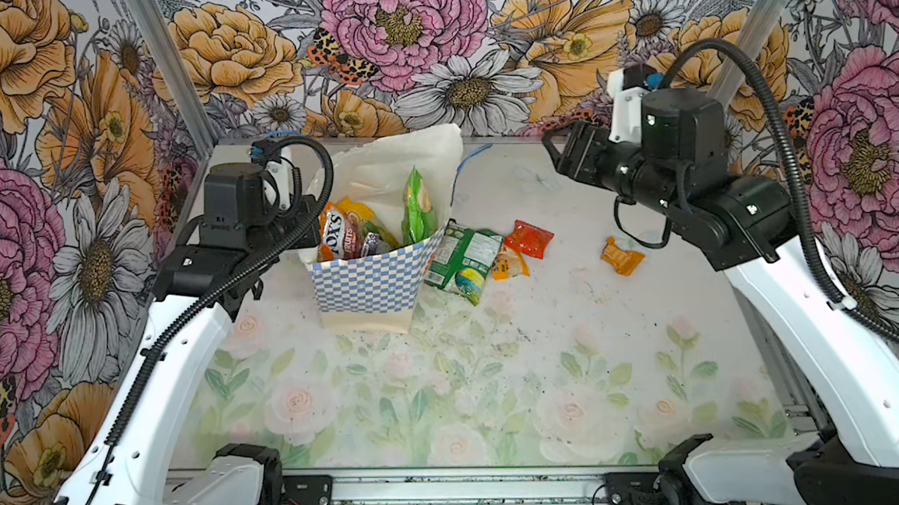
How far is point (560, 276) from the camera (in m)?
1.008
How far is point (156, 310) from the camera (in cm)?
47.9
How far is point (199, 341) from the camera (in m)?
0.463
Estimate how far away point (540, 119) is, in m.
1.241
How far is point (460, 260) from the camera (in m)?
0.986
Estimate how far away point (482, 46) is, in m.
1.068
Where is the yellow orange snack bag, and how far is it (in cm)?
(354, 214), 96.4 cm
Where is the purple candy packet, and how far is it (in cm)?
(373, 245), 85.7 cm
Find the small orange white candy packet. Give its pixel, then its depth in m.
(509, 262), 1.000 m
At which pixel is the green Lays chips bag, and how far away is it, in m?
(418, 223), 0.844 m
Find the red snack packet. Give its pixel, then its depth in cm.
(526, 239), 101.5 cm
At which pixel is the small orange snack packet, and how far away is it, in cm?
(625, 263), 101.2 cm
